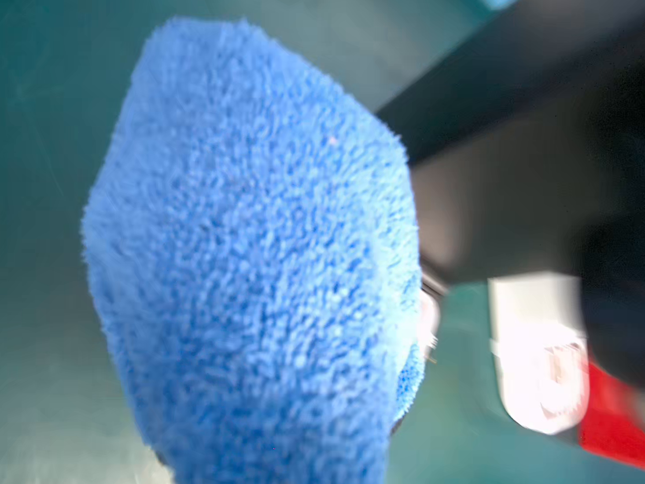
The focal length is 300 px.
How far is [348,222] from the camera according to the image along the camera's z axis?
59mm

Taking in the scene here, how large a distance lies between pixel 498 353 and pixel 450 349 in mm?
52

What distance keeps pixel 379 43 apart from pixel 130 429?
325 mm

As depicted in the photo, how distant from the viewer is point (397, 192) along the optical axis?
67mm

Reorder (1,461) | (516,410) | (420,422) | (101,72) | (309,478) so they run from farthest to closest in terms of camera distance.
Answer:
(516,410)
(420,422)
(101,72)
(1,461)
(309,478)

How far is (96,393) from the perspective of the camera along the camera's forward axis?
0.467 feet

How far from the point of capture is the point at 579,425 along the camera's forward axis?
34.1 cm

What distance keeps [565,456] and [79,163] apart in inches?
20.18

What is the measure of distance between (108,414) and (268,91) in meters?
0.17

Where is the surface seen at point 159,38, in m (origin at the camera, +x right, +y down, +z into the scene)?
(-0.035, -0.040, 0.061)

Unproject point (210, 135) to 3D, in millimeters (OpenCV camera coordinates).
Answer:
(-21, -19, 55)

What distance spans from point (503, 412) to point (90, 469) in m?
0.33

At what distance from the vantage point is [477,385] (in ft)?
0.92

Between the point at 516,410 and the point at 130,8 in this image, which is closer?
the point at 130,8

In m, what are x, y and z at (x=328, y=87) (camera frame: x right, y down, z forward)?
(0.001, -0.030, 0.062)

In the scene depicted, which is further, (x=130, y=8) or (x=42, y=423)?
(x=130, y=8)

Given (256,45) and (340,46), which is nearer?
(256,45)

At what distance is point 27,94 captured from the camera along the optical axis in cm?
14.3

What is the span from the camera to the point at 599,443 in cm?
32.6

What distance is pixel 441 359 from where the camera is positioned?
261 millimetres

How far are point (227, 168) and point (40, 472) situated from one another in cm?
17.4

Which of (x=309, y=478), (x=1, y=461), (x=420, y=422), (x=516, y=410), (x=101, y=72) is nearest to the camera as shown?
(x=309, y=478)

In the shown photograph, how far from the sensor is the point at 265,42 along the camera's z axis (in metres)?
0.06
